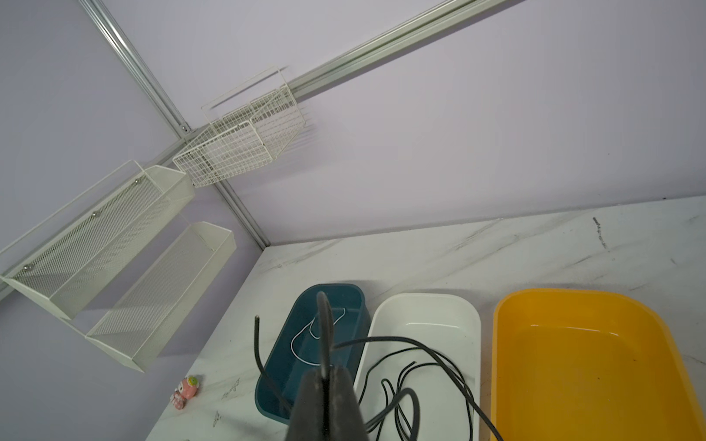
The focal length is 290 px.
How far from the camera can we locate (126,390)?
606 mm

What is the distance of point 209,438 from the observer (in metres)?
0.531

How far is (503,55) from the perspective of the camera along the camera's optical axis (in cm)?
48.7

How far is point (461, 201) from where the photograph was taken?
2.226ft

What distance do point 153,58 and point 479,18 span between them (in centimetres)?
70.9

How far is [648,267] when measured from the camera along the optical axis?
46.5cm

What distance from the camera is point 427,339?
0.506 m

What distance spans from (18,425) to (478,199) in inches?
37.67

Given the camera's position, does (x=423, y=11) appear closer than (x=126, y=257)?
Yes

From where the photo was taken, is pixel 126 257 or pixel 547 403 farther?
pixel 126 257

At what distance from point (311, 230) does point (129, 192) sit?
0.481 m

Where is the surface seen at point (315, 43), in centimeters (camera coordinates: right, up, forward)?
(-7.2, 31.1, 54.2)

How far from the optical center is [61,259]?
0.509 metres

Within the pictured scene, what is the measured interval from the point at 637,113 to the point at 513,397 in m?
0.439

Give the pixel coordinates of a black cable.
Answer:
[389,337]

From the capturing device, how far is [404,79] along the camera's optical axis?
548mm

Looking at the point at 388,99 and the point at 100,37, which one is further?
the point at 100,37

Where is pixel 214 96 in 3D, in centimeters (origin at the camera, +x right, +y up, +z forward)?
(-34.2, 28.5, 68.2)
